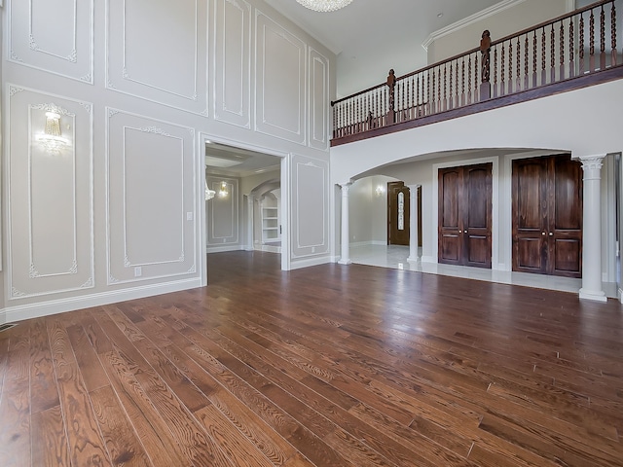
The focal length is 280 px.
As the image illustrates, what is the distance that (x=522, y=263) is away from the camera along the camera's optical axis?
5754 mm

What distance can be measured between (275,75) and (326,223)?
3.42 metres

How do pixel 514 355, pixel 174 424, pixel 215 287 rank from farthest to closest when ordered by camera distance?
pixel 215 287
pixel 514 355
pixel 174 424

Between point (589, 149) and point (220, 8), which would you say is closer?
point (589, 149)

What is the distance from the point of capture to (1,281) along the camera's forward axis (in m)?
2.96

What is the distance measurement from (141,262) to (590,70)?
21.4 feet

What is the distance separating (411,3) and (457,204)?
14.2ft

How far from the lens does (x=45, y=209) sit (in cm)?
320

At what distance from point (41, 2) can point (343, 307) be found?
4.93 meters

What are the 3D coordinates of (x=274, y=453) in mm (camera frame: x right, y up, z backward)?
(-173, -1016, -1301)

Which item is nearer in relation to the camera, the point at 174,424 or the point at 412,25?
the point at 174,424

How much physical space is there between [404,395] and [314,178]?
18.1ft

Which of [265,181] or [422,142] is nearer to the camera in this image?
[422,142]

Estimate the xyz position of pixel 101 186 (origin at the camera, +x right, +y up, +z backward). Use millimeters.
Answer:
(-2671, 601, -3594)

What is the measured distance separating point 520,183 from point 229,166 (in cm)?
788

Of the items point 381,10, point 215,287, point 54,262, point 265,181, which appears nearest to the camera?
point 54,262

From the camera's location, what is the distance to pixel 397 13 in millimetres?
5926

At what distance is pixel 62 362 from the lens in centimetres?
217

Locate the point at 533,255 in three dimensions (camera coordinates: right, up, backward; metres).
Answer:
(4.42, -0.44, -5.61)

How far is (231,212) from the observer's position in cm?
1034

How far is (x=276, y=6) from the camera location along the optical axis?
5605 millimetres

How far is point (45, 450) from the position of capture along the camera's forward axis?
1324 mm

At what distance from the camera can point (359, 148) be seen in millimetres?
6516
